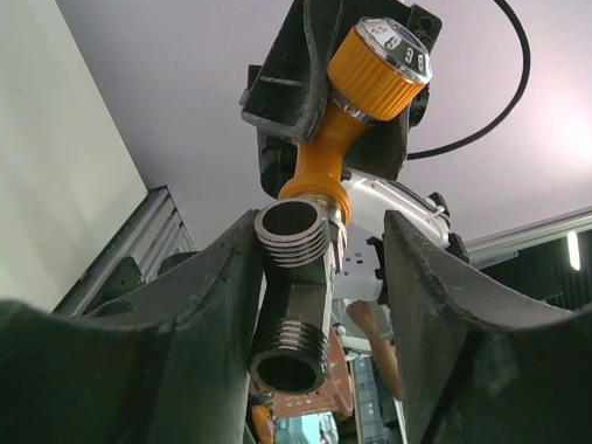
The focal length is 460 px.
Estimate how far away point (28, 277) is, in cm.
45.2
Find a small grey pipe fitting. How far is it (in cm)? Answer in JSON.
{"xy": [288, 362], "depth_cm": 11.7}
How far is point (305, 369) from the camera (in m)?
0.12
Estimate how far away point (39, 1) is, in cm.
60.9
